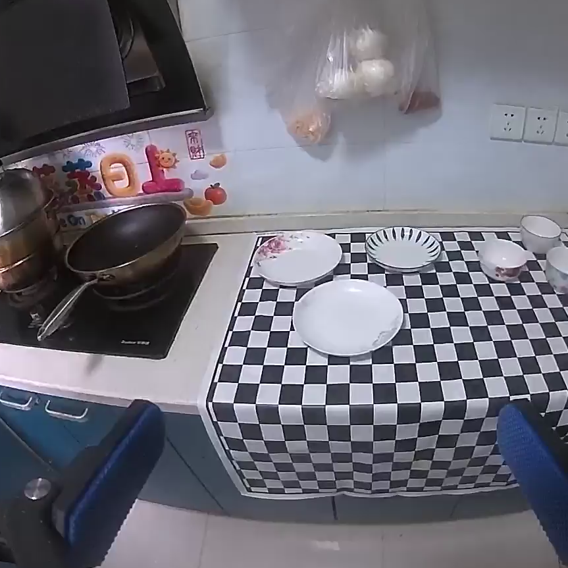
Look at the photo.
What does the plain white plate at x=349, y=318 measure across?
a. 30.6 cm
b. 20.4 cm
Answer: b
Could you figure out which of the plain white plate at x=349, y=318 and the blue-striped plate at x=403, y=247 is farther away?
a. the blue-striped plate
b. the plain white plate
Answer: a
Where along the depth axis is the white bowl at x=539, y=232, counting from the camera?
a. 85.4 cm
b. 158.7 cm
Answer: a
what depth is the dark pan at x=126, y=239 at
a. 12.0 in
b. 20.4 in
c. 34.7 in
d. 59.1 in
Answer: c
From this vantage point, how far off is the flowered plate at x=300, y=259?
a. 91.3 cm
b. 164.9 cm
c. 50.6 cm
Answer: a
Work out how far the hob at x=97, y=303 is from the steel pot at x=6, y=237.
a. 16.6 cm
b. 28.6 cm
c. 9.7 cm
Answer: b
